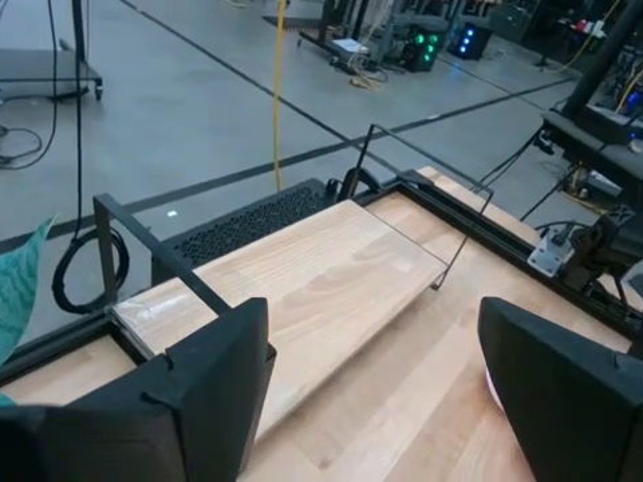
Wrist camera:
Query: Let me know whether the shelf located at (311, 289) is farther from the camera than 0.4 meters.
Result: Yes
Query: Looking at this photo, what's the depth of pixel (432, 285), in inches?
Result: About 25.9 inches.
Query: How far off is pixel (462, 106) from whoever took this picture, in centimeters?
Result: About 442.2 centimeters.
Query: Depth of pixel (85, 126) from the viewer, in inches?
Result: Looks like 92.0 inches.
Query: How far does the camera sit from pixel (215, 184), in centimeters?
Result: Pixel (215, 184) sits about 222.9 centimeters away.
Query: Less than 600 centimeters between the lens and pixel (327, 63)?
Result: Yes
